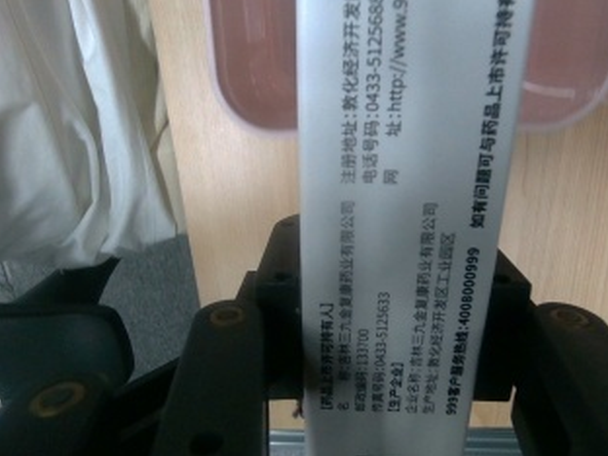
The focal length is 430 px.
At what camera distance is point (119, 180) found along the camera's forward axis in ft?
1.137

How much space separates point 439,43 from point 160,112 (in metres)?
0.319

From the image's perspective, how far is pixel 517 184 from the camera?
0.985 feet

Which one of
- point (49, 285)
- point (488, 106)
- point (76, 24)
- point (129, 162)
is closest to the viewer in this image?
point (488, 106)

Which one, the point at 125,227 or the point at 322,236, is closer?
the point at 322,236

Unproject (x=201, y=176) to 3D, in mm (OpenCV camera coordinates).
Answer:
(-75, -38, 319)

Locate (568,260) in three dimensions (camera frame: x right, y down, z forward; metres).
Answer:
(0.208, 0.025, 0.319)

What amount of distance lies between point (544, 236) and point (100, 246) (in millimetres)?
377

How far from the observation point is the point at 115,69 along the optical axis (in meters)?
0.307

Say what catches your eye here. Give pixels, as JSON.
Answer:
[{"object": "pink box", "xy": [562, 63]}]

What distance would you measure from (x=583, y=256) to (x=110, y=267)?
19.69 inches

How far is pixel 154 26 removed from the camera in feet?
0.932

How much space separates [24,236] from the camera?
1.140 feet

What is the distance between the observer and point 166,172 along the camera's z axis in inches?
14.09

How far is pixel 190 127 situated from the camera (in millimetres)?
307

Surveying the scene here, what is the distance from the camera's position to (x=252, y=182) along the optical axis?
31.8 centimetres

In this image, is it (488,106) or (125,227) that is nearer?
(488,106)

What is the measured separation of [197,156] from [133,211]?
0.092 meters
